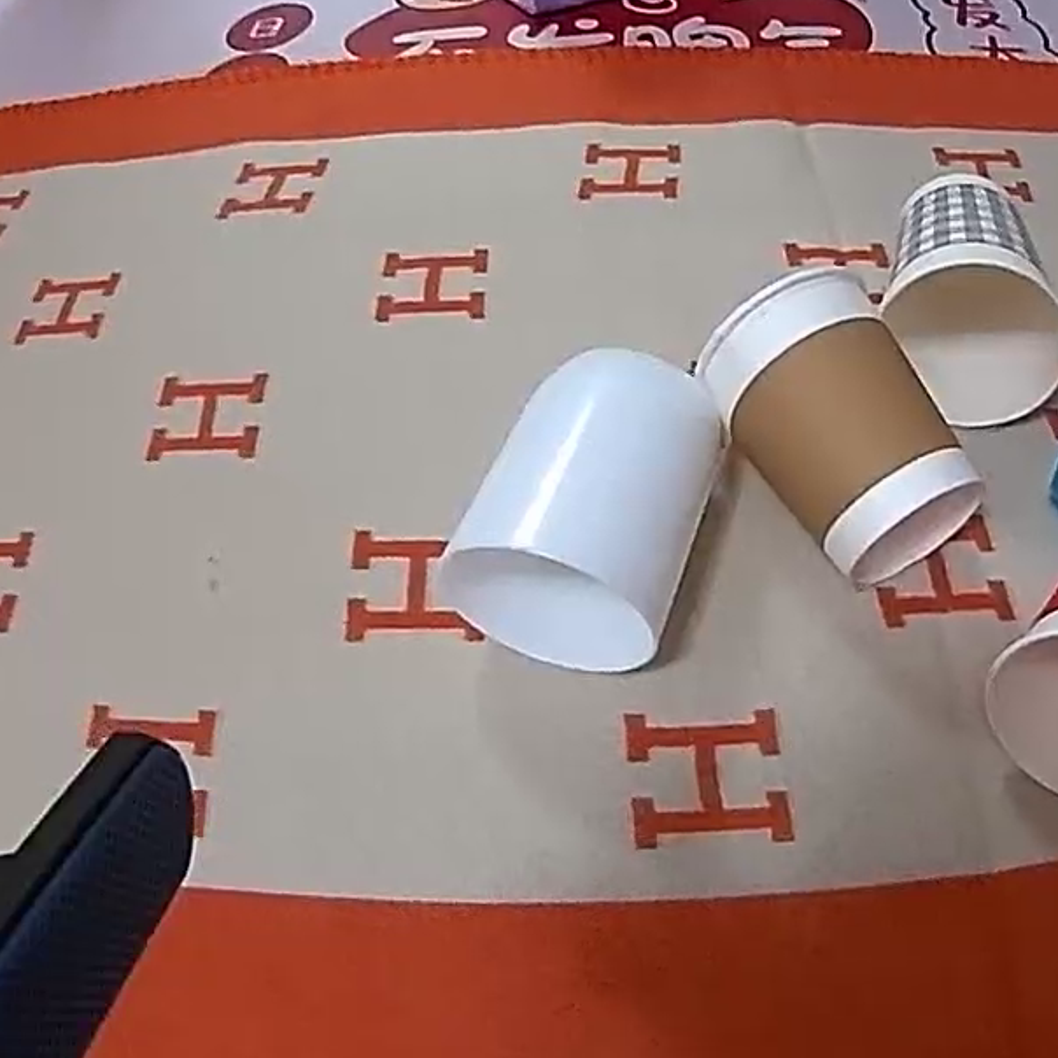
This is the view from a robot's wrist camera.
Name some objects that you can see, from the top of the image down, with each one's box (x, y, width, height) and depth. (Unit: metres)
brown paper cup: [697, 266, 287, 321], 0.328 m
white plastic cup: [434, 349, 291, 324], 0.296 m

